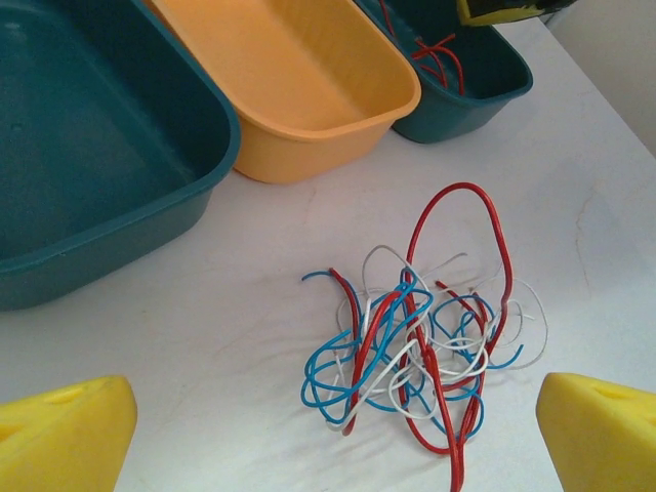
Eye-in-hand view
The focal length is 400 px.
**Question:** Does the gap between the lens and the spot at <375, 106> exceed 15 centimetres? (Y/N)
**Answer:** Y

**Question:** Can you measure the spot at <375, 106> to the spot at <203, 183> in cm?
**Answer:** 20.0

**Question:** Check whether the distance from the camera to the spot at <212, 128> exceeds 10 centimetres. (Y/N)
**Answer:** Y

**Question:** If you measured straight from the spot at <393, 194> to the spot at <532, 418> with a ruler, what would you get in cm?
**Answer:** 18.9

**Question:** Can you tell me whether the spot at <352, 462> or the spot at <532, 418> is closer to the camera?
**Answer:** spot at <352, 462>

**Question:** From where this photo was taken, how far away is the spot at <393, 194> in cm?
**Answer:** 32.9

